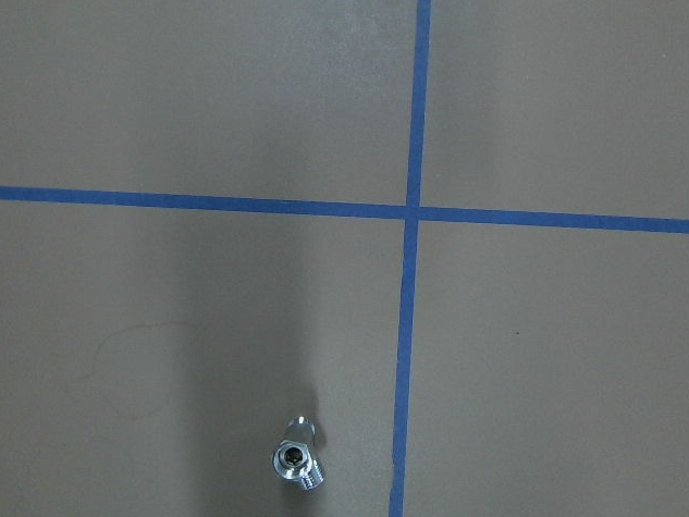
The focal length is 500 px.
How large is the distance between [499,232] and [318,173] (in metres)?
0.138

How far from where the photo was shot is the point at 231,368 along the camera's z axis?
14.59 inches

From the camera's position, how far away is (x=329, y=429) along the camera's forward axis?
1.213 feet

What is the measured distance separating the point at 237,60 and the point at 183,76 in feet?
0.137

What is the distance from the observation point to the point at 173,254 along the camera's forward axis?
0.370 metres

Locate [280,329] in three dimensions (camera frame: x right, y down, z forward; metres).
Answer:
(-0.047, 0.052, 0.369)

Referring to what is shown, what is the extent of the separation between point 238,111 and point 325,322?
0.167m

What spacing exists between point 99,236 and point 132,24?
0.158 meters

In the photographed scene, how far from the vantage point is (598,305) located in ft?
1.197

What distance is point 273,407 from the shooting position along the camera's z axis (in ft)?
1.215

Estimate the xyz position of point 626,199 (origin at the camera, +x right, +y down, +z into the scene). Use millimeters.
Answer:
(204, -43, 363)

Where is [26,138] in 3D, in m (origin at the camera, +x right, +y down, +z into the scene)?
(-0.235, -0.089, 0.371)

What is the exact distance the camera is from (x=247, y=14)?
366 mm

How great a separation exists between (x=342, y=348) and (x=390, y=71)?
0.206 m

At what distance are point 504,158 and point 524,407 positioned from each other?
182mm

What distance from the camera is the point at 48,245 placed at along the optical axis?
372 millimetres

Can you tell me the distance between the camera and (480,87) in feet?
1.193

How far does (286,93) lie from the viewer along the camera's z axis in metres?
0.366
